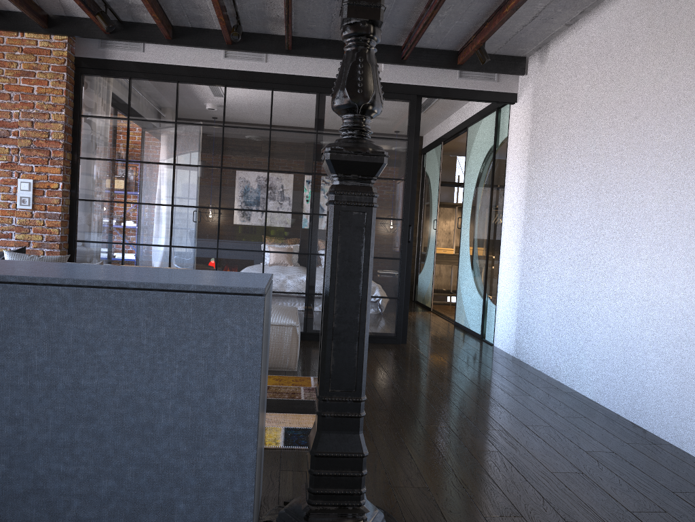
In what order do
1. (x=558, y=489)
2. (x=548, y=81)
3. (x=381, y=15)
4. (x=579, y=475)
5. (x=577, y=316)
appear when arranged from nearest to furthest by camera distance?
(x=381, y=15) < (x=558, y=489) < (x=579, y=475) < (x=577, y=316) < (x=548, y=81)

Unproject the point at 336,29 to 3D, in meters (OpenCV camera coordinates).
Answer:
(-0.09, -1.98, 5.06)

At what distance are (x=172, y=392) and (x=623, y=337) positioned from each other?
3008 mm

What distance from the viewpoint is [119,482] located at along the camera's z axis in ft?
5.35

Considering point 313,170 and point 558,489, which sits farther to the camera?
point 313,170

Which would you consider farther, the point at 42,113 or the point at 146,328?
the point at 42,113

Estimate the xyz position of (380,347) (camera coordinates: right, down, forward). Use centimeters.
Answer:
(30, 76, 553)

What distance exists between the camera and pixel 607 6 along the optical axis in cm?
413

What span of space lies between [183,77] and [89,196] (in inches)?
54.0

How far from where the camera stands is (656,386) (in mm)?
3350

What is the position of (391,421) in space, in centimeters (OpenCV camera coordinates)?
(24, 86, 330)

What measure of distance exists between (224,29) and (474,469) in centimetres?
389

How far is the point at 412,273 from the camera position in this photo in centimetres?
1005

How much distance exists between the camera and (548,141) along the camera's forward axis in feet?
16.3

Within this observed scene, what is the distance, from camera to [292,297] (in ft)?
18.6

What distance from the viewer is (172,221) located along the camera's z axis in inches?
218

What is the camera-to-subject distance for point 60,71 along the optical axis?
5.18 m

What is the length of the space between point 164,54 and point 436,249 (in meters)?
5.42

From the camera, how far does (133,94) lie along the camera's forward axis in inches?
214

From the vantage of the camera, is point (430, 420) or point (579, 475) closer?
point (579, 475)

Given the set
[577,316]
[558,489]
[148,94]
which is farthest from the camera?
[148,94]

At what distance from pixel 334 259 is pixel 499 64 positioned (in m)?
4.23

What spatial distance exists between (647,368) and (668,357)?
21 cm
